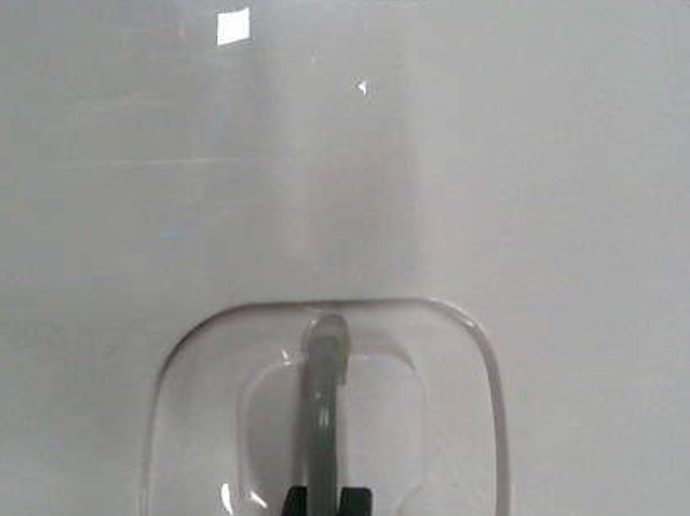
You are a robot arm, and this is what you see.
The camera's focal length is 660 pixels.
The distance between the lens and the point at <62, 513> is 161 millimetres.
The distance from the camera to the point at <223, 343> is 163 millimetres.
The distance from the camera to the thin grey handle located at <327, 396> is 151 millimetres.
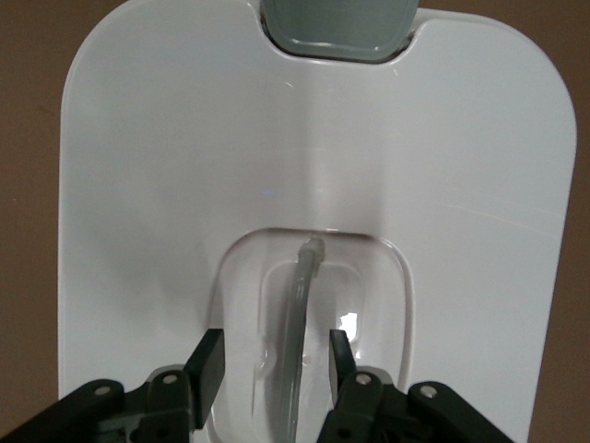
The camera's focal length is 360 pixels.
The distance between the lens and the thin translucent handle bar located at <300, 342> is 170 millimetres.
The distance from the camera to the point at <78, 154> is 155 millimetres.
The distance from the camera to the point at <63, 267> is 165 millimetres.
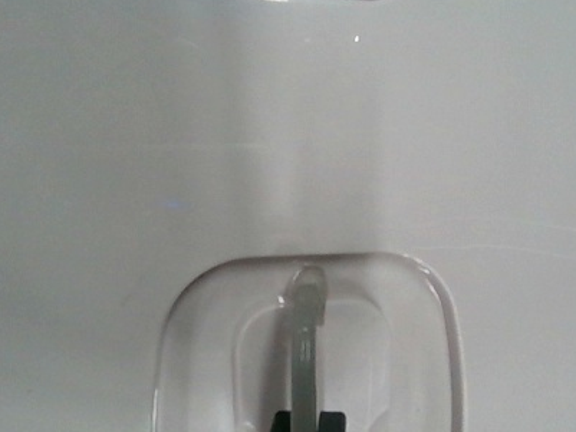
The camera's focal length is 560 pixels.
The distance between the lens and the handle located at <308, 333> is 153 millimetres.
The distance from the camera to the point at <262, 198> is 163 millimetres.
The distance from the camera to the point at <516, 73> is 168 millimetres.
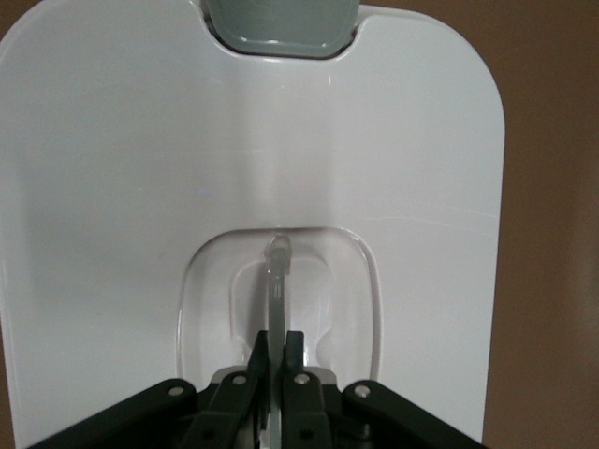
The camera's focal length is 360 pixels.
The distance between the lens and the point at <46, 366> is 163 millimetres.
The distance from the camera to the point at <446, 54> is 170 millimetres.
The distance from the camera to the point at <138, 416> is 98 millimetres.
